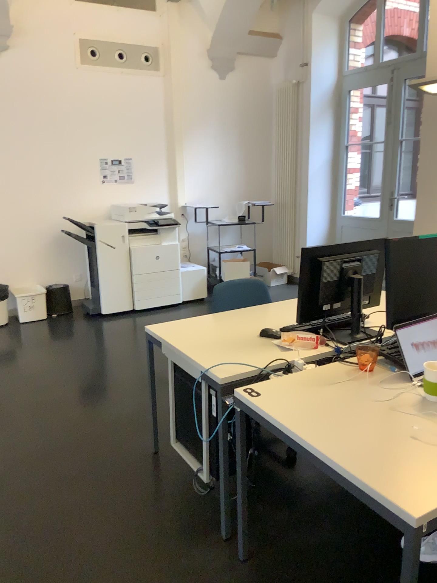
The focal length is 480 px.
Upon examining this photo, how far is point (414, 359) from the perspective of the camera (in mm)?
1791

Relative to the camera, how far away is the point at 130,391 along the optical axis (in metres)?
3.44

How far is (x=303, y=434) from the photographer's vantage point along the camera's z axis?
1467 millimetres

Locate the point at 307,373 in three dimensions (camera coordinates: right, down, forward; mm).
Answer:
(356, 350, 1920)

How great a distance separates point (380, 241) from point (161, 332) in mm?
1114

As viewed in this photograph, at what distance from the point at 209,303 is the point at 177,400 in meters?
0.73

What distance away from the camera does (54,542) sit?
2045 millimetres

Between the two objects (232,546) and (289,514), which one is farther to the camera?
(289,514)

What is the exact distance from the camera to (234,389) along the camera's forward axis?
1831 millimetres

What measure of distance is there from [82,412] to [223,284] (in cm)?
124

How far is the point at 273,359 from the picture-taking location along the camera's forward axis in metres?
2.05

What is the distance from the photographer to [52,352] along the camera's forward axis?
4223mm

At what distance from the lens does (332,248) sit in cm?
222

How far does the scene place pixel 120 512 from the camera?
2.21m

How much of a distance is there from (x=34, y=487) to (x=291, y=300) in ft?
5.75

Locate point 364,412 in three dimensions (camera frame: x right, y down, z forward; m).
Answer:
(0.48, 0.42, 1.59)

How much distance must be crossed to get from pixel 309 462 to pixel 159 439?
0.83 metres

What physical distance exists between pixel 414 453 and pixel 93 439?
1.99 meters

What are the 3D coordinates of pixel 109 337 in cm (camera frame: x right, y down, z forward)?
(-104, 50, 464)
